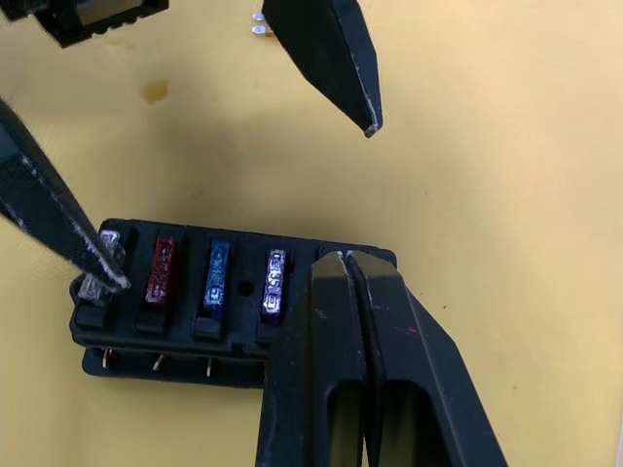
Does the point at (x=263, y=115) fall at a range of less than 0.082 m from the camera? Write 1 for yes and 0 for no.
0
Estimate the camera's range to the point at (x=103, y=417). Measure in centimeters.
11.6 cm
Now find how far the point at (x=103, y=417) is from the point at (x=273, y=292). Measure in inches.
2.6 in
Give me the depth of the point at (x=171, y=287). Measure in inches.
4.3 in
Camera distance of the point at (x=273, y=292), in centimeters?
10.9 cm
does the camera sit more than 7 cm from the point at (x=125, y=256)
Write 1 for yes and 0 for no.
1
